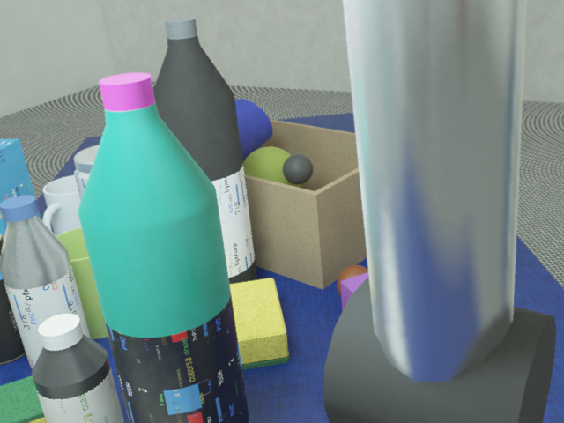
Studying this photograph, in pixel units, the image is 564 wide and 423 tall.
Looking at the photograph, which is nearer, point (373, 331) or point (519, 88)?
point (519, 88)

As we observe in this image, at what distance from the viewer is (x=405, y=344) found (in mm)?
278

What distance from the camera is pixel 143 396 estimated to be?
431mm

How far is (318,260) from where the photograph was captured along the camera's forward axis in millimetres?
721

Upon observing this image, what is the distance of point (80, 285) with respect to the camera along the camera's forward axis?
651 millimetres

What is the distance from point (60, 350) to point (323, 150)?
520 millimetres

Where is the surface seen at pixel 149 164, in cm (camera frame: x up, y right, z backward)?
(2.8, -7.9, -38.0)

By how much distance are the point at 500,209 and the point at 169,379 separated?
264mm

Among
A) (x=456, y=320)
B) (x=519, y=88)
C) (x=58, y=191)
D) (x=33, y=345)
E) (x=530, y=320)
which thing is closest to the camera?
(x=519, y=88)

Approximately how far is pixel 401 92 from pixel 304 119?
1179 millimetres

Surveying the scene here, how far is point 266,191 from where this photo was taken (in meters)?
0.737

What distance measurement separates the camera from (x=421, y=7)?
20.2cm

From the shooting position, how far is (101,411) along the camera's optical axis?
50.8 centimetres

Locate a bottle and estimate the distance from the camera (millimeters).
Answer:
[35, 273], 573 millimeters

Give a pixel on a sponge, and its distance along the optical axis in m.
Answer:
(259, 324), 0.617 m

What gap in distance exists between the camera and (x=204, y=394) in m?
0.434

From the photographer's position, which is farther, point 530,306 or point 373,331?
point 530,306

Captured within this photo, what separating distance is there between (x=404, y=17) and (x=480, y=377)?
0.521 ft

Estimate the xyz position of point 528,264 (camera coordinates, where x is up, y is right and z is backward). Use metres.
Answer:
(-0.064, 0.294, -0.741)
